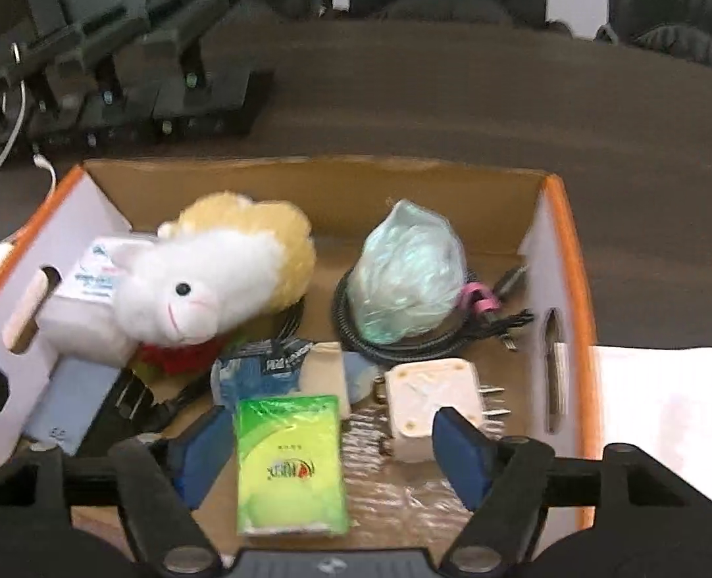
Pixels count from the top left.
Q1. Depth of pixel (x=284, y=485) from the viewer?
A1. 19.9 cm, roughly.

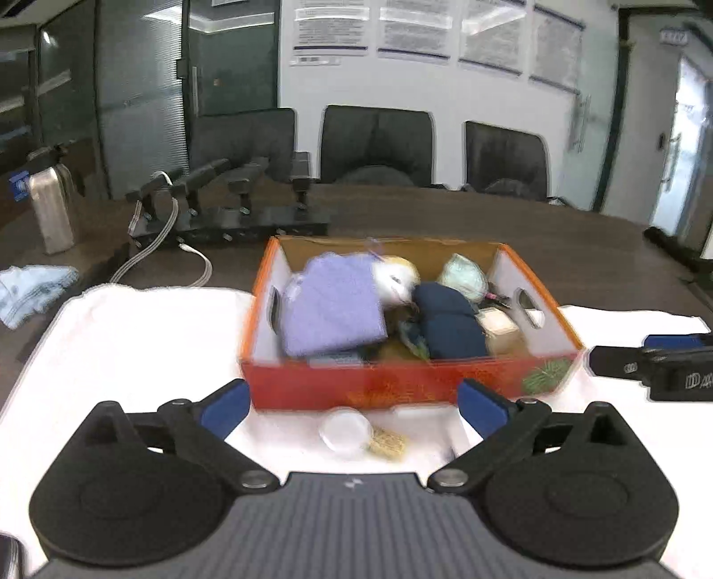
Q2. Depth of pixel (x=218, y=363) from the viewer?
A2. 32.8 cm, roughly.

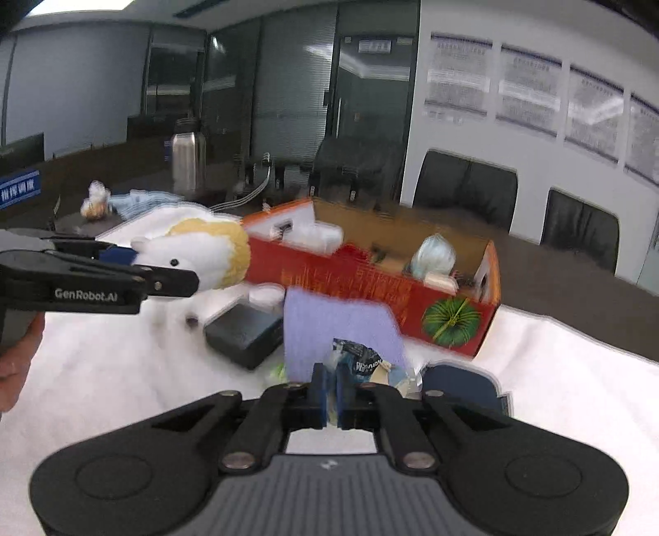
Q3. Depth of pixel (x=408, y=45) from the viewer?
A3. 211.4 cm, roughly.

